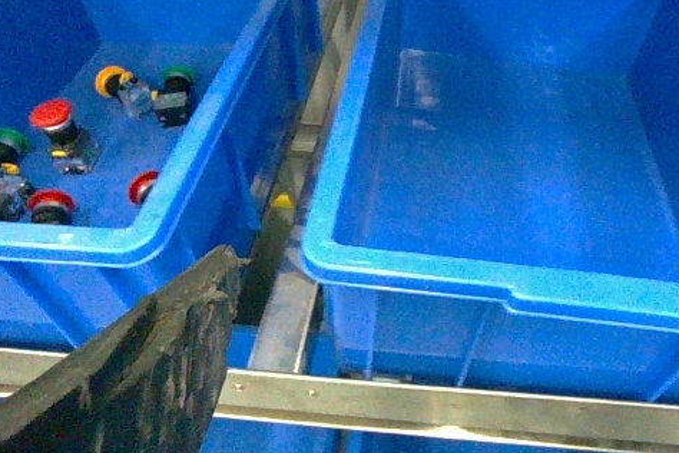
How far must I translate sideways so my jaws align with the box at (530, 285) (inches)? 2.1 right
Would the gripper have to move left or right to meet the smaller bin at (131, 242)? left
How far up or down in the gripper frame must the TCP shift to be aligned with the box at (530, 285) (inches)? 5.8 down
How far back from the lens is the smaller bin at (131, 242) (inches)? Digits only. 12.1
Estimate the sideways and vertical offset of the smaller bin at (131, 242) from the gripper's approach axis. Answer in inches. 6.4 left and 5.2 down
